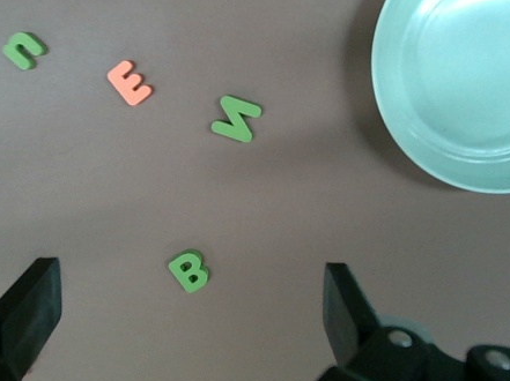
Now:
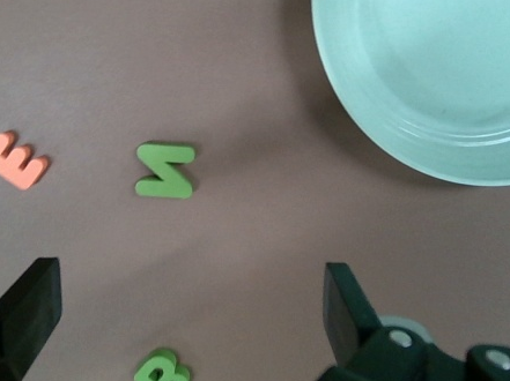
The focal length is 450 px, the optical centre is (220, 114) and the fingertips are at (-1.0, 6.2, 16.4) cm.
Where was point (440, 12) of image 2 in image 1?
[461, 58]
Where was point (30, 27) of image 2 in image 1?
out of view
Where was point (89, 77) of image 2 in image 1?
[198, 37]
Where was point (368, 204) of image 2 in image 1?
[377, 189]
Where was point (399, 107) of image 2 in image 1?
[414, 119]
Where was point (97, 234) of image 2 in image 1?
[173, 152]
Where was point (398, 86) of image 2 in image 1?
[417, 104]
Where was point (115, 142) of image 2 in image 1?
[204, 89]
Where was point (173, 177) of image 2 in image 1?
[240, 125]
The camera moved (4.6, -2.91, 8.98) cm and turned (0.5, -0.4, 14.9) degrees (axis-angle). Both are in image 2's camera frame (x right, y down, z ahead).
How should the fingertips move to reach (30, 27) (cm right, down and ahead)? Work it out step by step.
Same point in image 1: out of view, so can't triangulate
Estimated depth ≈ 24.6 cm
Right of the camera = (x − centre x) × depth ÷ focal length = (30 − 220) × 24.6 ÷ 450 = -10.4 cm
Down from the camera = (y − centre y) × depth ÷ focal length = (27 − 114) × 24.6 ÷ 450 = -4.8 cm
Offset = (right, down, depth) − fingertips = (-10.4, -4.8, 24.6) − (-1.0, 6.2, 16.4) = (-9.4, -11.0, 8.2) cm
Between the fingers? no
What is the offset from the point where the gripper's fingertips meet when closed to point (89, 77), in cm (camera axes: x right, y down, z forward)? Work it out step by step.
Same point in image 1: (198, 37)
Lens distortion: small
Without the rotation = (198, 37) rotated by (-0.5, 0.4, -14.9) degrees = (183, 49)
Parallax in x = 183 − 89 = 94 px
Pixels from centre = 183 − 220 = -37 px
Depth = (focal length × move right − pixels from centre × move ahead) ÷ parallax = (450 × 4.6 − (-37) × 8.98) ÷ 94 = (2070 − (-332.26)) ÷ 94 = 2402.26 ÷ 94 = 25.6 cm
Right of the camera = (x − centre x) × depth ÷ focal length = (89 − 220) × 25.6 ÷ 450 = -7.5 cm
Down from the camera = (y − centre y) × depth ÷ focal length = (77 − 114) × 25.6 ÷ 450 = -2.1 cm
Offset = (right, down, depth) − fingertips = (-7.5, -2.1, 25.6) − (-1.0, 6.2, 16.4) = (-6.5, -8.3, 9.2) cm
Between the fingers? no
